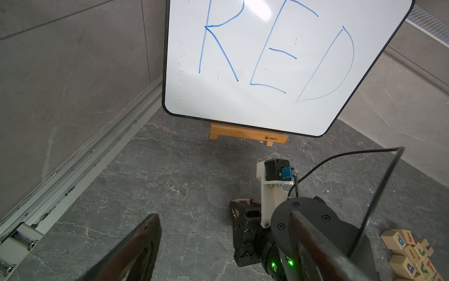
the wooden stand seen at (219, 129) axial distance ahead of gripper: 24.2 centimetres
lateral move to align with the wooden stand: left by 1.0 centimetres
